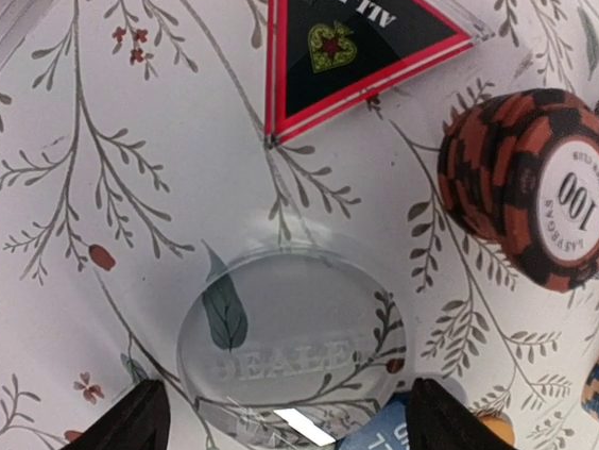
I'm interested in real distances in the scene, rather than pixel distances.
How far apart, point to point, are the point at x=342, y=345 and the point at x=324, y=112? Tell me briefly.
Close to 6.2 cm.
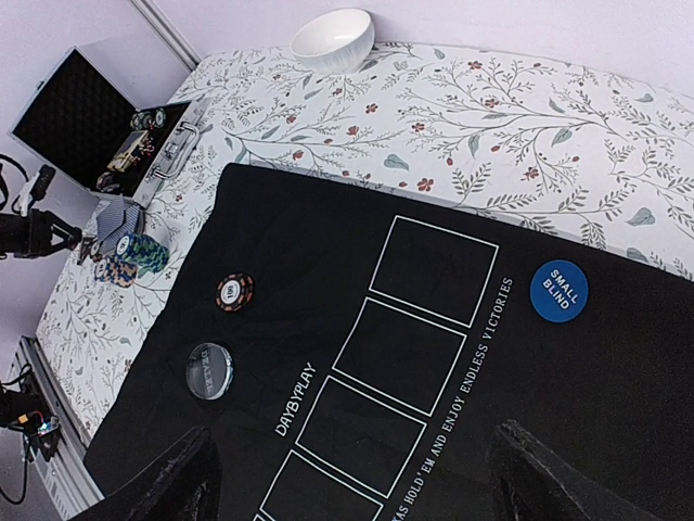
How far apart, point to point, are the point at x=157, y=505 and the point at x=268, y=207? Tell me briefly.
Close to 36.2 cm.
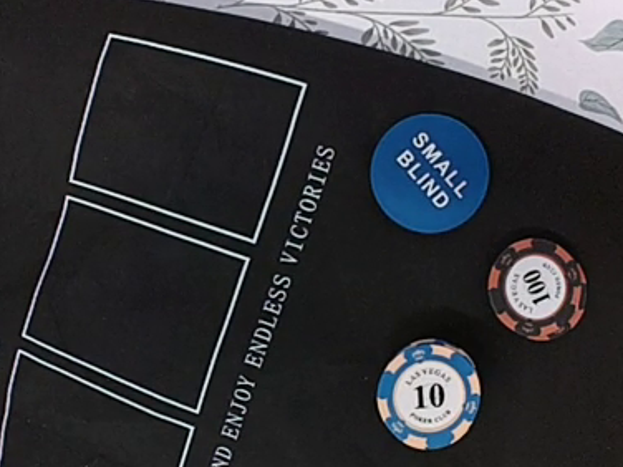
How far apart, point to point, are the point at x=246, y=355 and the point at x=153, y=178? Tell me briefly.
Close to 8.7 cm.
